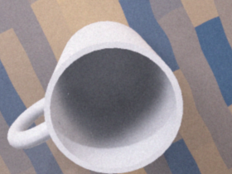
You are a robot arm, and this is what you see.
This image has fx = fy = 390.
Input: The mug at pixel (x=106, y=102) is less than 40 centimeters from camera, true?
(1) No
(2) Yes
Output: 2
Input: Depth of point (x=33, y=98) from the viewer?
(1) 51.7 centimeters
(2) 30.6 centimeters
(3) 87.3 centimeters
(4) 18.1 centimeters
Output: 2
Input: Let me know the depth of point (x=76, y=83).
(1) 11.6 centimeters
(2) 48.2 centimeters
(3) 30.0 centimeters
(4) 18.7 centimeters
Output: 3
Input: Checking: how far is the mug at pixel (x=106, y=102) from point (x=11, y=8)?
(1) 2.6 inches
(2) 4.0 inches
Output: 2
